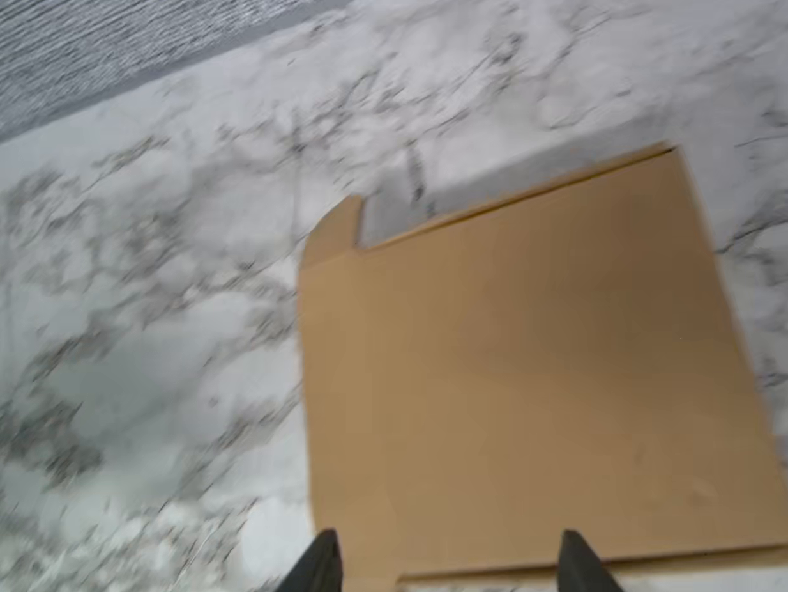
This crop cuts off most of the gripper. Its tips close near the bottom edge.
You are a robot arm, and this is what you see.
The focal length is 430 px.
<question>Estimate how far from the lens the cardboard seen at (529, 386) is. Answer in centimeters. Return JSON.</question>
<answer>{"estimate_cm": 18.3}</answer>
<question>I need to center on the cardboard. Shift left or right? Return JSON.</question>
<answer>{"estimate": "right"}</answer>
